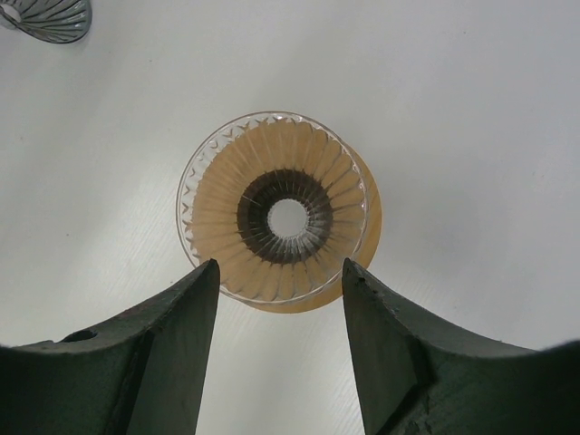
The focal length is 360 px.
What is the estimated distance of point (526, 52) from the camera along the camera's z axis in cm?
34.9

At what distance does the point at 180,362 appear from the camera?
93 millimetres

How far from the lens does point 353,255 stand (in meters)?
0.211

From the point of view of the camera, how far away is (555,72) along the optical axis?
344mm

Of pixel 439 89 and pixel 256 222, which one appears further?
pixel 439 89

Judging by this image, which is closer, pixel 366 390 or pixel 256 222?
pixel 366 390

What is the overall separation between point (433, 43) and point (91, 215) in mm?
414

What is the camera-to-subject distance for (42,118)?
0.417 meters

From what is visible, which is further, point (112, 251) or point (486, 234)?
point (112, 251)

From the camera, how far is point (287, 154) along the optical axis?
224 millimetres

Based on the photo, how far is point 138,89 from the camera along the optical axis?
1.324ft

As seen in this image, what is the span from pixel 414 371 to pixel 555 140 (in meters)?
0.373

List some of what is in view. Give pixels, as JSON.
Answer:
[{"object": "clear glass dripper", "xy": [276, 208]}]

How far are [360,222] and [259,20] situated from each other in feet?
0.970

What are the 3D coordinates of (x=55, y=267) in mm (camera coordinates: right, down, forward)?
(-267, 54, 400)

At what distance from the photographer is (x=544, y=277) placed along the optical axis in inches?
13.05

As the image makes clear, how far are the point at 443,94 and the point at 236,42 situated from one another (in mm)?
229

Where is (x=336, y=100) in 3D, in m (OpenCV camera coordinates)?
(0.049, -0.126, 0.372)
